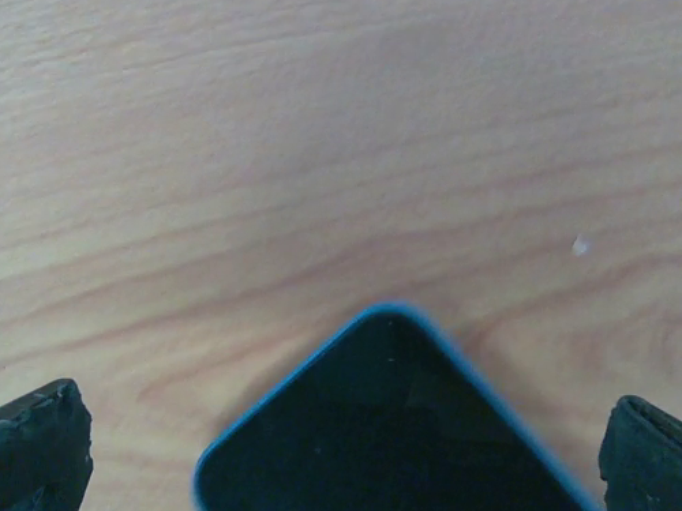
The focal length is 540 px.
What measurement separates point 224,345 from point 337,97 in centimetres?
7.2

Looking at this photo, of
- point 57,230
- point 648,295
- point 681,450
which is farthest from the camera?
point 57,230

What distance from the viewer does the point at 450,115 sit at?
13.5 centimetres

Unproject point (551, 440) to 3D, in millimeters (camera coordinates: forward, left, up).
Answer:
(122, -48, -42)

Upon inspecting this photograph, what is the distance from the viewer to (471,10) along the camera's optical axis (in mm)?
137

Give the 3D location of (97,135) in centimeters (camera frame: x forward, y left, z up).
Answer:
(15.3, 7.1, 3.5)

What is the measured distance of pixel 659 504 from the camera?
0.269 ft

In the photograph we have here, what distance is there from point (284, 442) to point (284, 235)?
51mm

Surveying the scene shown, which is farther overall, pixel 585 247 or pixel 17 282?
pixel 17 282

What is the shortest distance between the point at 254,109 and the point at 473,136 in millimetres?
59

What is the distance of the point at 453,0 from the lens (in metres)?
0.138

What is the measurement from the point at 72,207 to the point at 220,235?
46mm

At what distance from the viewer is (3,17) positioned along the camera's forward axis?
0.165m

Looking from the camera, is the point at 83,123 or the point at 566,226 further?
the point at 83,123

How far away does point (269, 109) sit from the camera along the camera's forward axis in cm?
14.4

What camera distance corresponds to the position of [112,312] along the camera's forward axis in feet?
0.479

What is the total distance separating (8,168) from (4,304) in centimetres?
4.1

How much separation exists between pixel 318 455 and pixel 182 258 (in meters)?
0.062

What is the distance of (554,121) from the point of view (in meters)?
0.130

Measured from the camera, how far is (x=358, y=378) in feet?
0.410

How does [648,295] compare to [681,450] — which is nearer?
[681,450]

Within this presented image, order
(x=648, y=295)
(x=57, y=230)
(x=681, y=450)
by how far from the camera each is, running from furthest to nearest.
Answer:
(x=57, y=230) → (x=648, y=295) → (x=681, y=450)

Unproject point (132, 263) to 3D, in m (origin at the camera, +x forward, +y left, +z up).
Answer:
(0.146, 0.057, -0.002)
